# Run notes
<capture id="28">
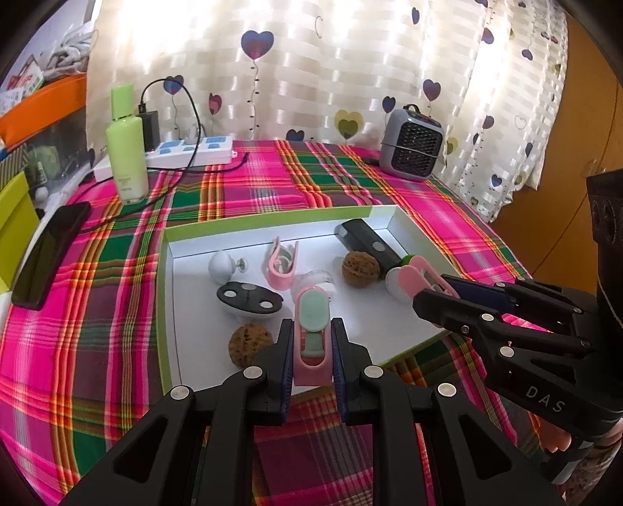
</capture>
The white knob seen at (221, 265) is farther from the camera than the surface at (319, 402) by 0.035m.
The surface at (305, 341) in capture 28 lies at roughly 0.108m from the camera.
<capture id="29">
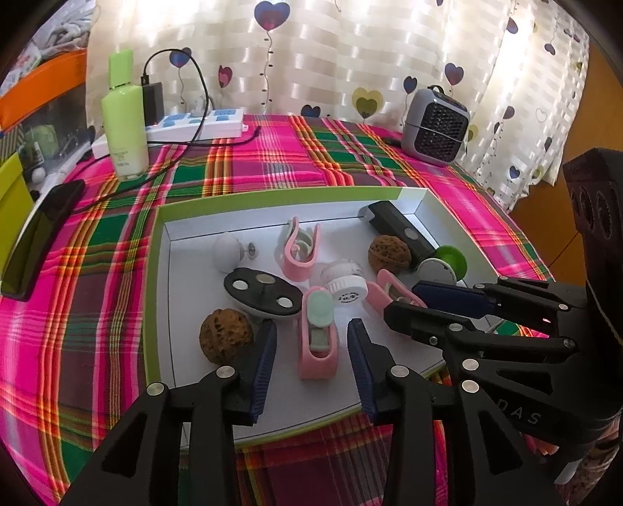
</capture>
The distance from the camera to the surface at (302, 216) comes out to 0.191m.
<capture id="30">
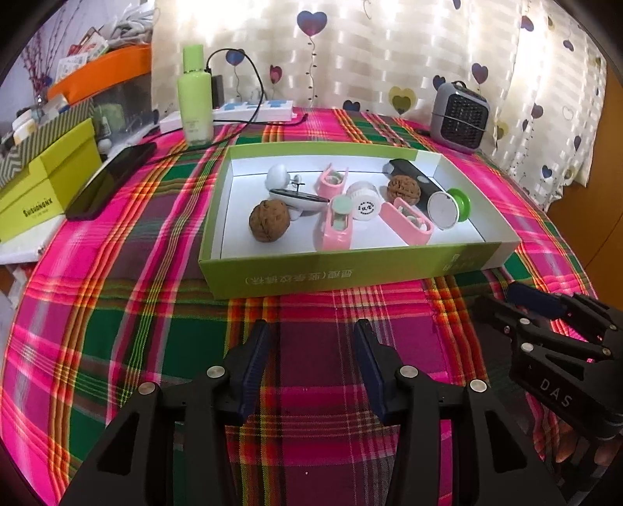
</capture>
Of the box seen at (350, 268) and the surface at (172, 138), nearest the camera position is the box seen at (350, 268).
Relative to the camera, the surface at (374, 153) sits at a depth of 0.228m.
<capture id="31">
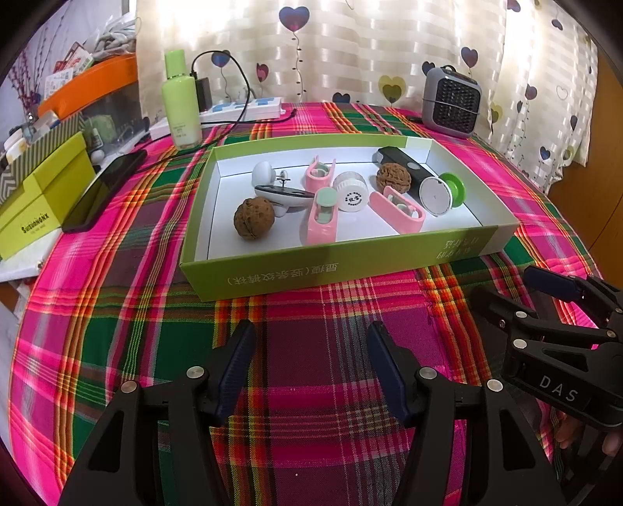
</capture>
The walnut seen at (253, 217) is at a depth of 0.148m.
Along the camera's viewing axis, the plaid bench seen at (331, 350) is 0.119m out.
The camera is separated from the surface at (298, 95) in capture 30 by 0.442m.
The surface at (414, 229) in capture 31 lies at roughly 0.162m from the camera.
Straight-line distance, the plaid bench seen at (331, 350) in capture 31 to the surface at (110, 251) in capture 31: 0.205m.
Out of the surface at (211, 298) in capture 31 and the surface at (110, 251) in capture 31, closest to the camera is the surface at (211, 298) in capture 31.
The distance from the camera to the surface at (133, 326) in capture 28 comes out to 0.142m.
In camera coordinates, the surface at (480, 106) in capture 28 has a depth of 0.457m.
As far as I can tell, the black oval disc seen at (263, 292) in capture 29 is 0.128m from the camera.
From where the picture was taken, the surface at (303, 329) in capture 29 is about 0.119m away.
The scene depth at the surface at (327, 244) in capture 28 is 0.238m.
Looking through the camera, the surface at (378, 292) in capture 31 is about 0.141m away.
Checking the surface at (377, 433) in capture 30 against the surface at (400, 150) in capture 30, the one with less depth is the surface at (377, 433) in capture 30.
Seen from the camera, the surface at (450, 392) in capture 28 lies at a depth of 0.062m.
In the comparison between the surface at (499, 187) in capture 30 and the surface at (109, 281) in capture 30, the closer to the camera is the surface at (109, 281) in capture 30.
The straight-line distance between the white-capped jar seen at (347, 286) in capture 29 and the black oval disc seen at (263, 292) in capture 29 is 0.047m.
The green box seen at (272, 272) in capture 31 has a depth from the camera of 0.123m.
